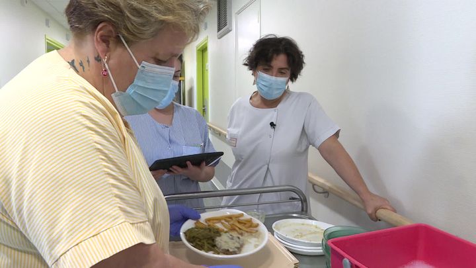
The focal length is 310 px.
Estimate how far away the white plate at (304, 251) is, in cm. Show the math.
Edge pixels: (288, 250), (323, 252)
True size ≈ 11.7 cm
Apparent size = sqrt((323 - 288)^2 + (252 - 250)^2) = 35 px
Distance = focal length * true size / apparent size = 310 * 11.7 / 35 = 103.6 cm
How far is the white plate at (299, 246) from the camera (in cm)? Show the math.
Edge pixels: (276, 239), (321, 246)
True size ≈ 15.6 cm
Apparent size = sqrt((321 - 276)^2 + (246 - 239)^2) = 46 px
Distance = focal length * true size / apparent size = 310 * 15.6 / 46 = 105.1 cm
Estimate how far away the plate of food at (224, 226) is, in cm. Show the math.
Edge pixels: (180, 236), (268, 232)
True size ≈ 28.8 cm
Apparent size = sqrt((268 - 180)^2 + (236 - 232)^2) = 88 px
Distance = focal length * true size / apparent size = 310 * 28.8 / 88 = 101.5 cm
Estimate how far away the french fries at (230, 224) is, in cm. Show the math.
Edge pixels: (194, 223), (258, 223)
True size ≈ 22.7 cm
Apparent size = 258 - 194 = 64 px
Distance = focal length * true size / apparent size = 310 * 22.7 / 64 = 110.0 cm
